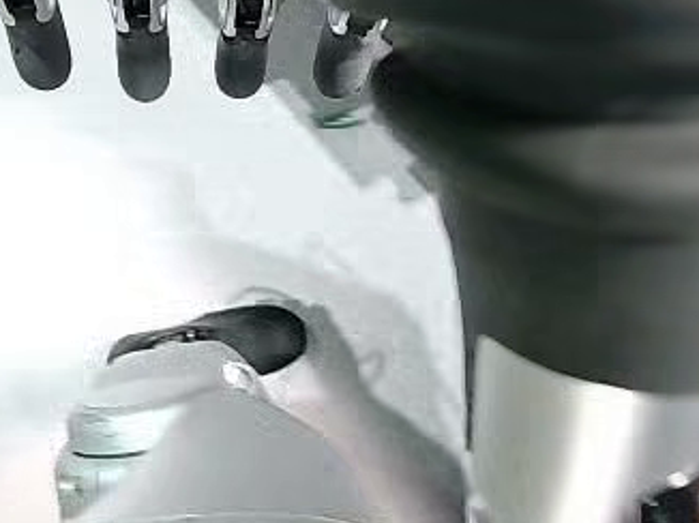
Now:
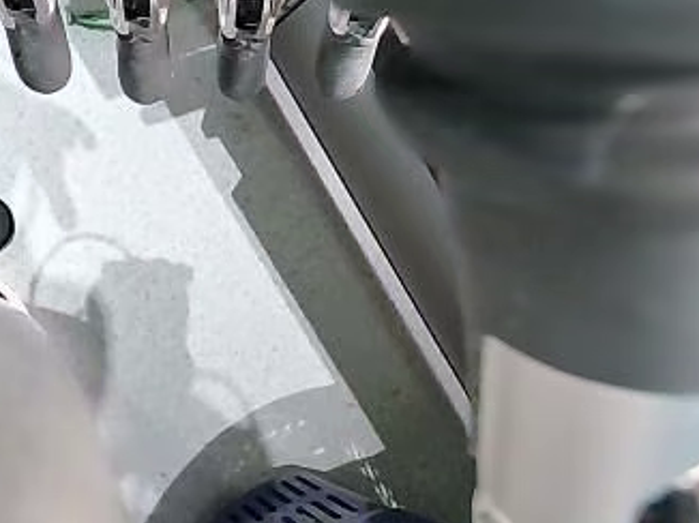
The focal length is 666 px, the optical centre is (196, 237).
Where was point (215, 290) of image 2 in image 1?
hidden
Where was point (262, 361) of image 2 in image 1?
hidden
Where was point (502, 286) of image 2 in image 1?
on the gripper
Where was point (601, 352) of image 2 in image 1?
on the gripper
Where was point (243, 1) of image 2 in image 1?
on the gripper
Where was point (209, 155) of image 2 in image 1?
hidden
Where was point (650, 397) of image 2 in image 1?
on the gripper
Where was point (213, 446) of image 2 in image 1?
out of view
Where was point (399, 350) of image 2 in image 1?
out of view
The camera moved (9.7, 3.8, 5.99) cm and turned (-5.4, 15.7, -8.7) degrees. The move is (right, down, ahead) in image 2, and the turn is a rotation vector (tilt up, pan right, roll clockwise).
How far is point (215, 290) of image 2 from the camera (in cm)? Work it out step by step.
Match in image 1: hidden, so can't triangulate
Estimated depth ≈ 69.1 cm
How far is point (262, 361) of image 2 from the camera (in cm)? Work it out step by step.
Match in image 1: hidden, so can't triangulate
Estimated depth ≈ 70.7 cm
